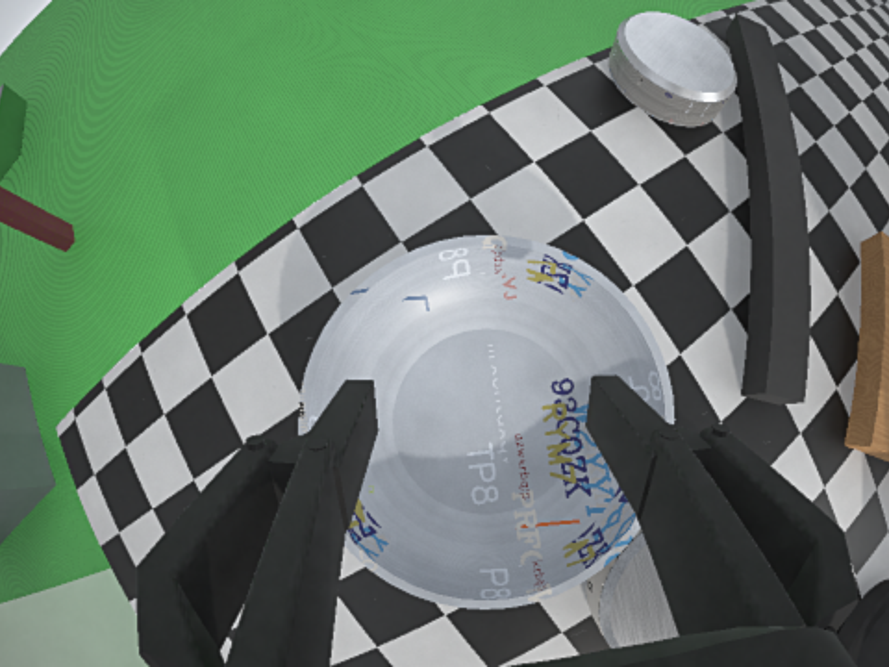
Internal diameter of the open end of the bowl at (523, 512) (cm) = 14.9
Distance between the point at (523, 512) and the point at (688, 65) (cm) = 27.3
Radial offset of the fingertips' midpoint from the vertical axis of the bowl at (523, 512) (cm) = 0.8
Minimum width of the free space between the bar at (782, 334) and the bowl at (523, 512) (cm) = 6.5
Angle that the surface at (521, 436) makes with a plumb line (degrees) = 90
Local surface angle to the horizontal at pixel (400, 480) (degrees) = 26
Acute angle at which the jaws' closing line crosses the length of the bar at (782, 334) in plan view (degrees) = 75
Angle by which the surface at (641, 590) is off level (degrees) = 0
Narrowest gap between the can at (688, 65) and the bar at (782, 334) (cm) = 1.9
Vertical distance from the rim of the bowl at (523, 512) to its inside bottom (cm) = 3.7
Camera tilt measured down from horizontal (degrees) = 79
